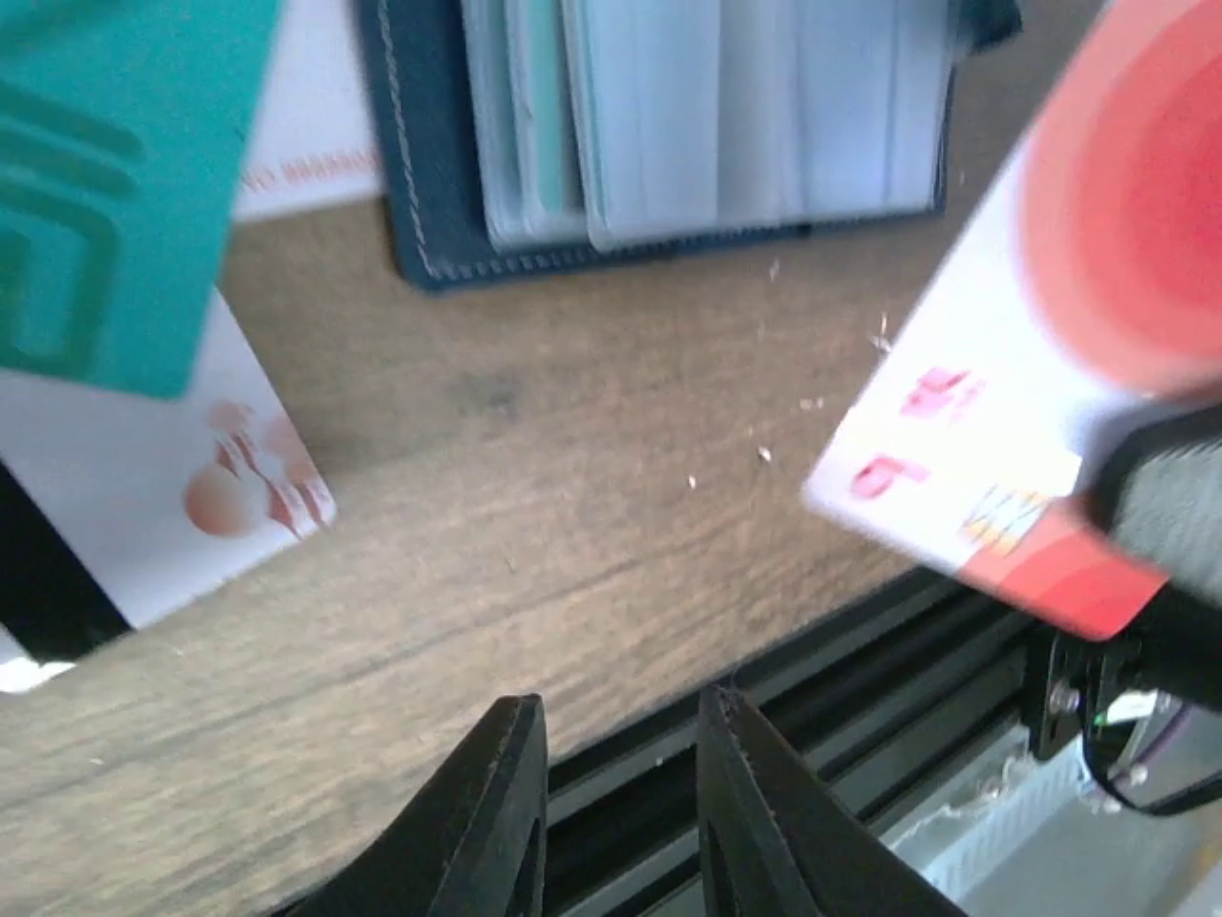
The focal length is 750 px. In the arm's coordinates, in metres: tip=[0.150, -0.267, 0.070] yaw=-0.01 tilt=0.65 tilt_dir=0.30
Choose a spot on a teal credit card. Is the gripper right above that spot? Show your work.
Teal credit card: pixel (128, 96)
Spot straight below the gripper: (428, 578)
Gap right in the picture ≈ -0.039 m
Gap up in the picture ≈ 0.082 m
Picture right, in the arm's axes = (cos(yaw), sin(yaw)) = (cos(-0.01), sin(-0.01)) = (1.000, -0.010)
Picture up, in the arm's axes = (-sin(yaw), cos(yaw)) = (0.010, 1.000)
Move = gap right × picture right + gap up × picture up = -0.039 × (1.000, -0.010) + 0.082 × (0.010, 1.000) = (-0.038, 0.082) m
New position = tip + move = (0.150, -0.267) + (-0.038, 0.082) = (0.112, -0.185) m
Length of the move = √((-0.038)² + 0.082²) = 0.090 m
Lined up (within 0.02 m)? 0.090 ≥ 0.02, so no
